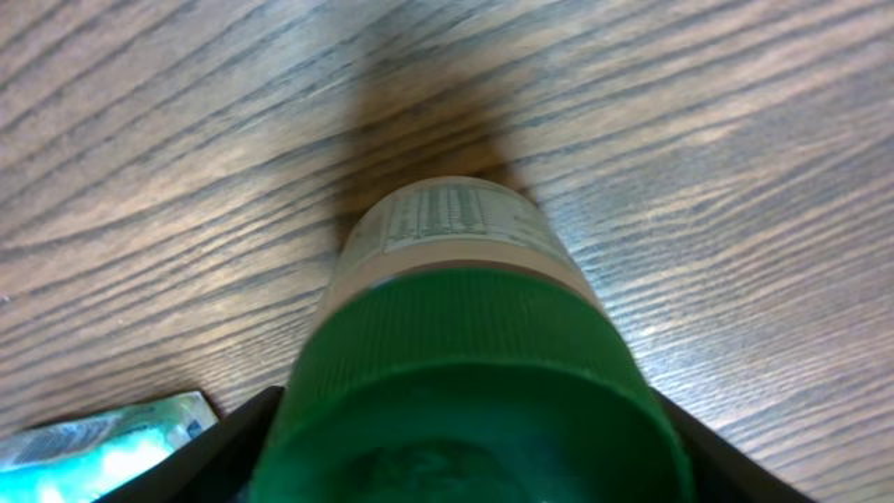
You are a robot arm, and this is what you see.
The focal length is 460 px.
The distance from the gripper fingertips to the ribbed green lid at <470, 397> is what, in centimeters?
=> Around 4.1 cm
